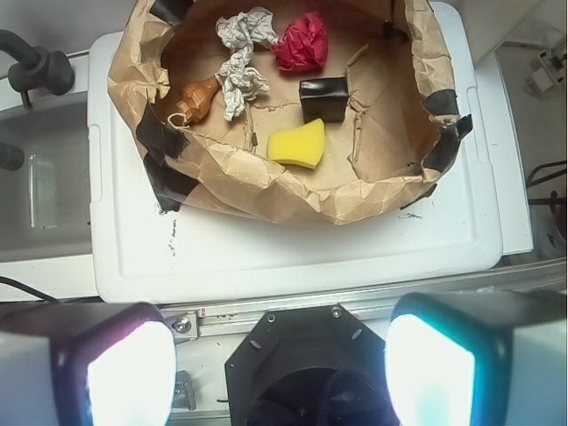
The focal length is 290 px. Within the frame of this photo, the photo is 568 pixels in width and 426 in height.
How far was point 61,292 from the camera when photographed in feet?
1.001

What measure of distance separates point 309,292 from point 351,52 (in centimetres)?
24.9

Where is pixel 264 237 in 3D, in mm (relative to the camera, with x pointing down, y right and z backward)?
(20, -6, -288)

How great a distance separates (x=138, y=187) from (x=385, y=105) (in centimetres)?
26.7

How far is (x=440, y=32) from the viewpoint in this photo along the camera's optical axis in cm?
19.8

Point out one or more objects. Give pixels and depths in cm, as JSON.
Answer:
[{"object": "shell", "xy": [193, 100], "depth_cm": 27.6}]

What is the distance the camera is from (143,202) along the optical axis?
0.965 ft

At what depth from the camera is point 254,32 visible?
0.914 feet

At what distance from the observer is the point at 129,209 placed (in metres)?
0.294

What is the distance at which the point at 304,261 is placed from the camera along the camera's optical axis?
0.286 m

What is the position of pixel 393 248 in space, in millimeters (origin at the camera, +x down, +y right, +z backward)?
(30, 122, -286)

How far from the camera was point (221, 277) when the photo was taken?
0.286 meters

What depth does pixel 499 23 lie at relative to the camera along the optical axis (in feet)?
0.826

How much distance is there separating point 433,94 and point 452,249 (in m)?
0.163

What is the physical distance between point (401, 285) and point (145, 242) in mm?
259
